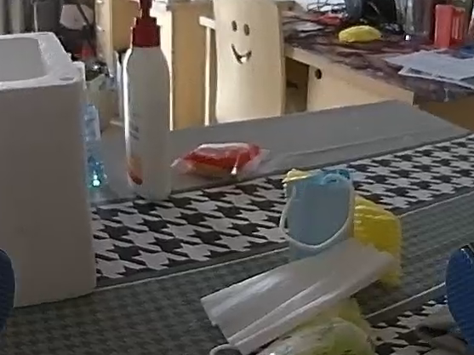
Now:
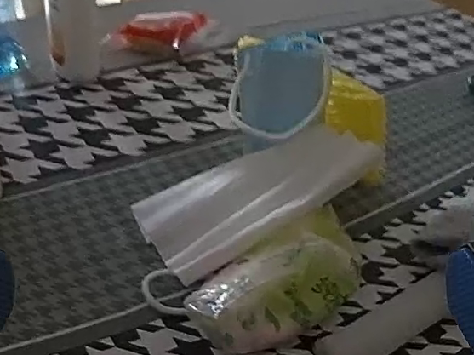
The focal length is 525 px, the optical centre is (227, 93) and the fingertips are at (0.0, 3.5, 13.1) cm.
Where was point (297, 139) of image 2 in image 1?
[330, 249]
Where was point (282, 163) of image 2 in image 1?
[319, 268]
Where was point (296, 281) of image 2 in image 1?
[326, 351]
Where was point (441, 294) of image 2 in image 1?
out of view
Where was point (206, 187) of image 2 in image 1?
[259, 285]
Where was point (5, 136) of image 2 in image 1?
[95, 241]
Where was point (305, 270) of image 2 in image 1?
[333, 343]
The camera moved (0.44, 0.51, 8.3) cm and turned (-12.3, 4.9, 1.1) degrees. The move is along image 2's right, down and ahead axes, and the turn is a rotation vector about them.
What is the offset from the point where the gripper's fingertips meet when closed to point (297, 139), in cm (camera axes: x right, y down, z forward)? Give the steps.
Match in image 1: (330, 249)
Lens distortion: too large to triangulate
Depth ≈ 25.0 cm
Right of the camera = (x − centre x) × depth ÷ focal length = (297 − 227) × 25.0 ÷ 525 = 3.3 cm
Down from the camera = (y − centre y) × depth ÷ focal length = (139 − 93) × 25.0 ÷ 525 = 2.2 cm
From the fingertips = (right, down, depth) − fingertips = (3.3, 2.2, 25.0) − (0.0, 3.5, 13.1) = (3.3, -1.3, 11.9) cm
Is that point where the fingertips would close? no
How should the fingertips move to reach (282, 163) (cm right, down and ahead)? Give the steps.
Match in image 1: (319, 268)
Lens distortion: too large to triangulate
Depth ≈ 24.0 cm
Right of the camera = (x − centre x) × depth ÷ focal length = (282 − 227) × 24.0 ÷ 525 = 2.5 cm
Down from the camera = (y − centre y) × depth ÷ focal length = (163 − 93) × 24.0 ÷ 525 = 3.2 cm
From the fingertips = (right, down, depth) − fingertips = (2.5, 3.2, 24.0) − (0.0, 3.5, 13.1) = (2.5, -0.3, 10.9) cm
Is that point where the fingertips would close? no
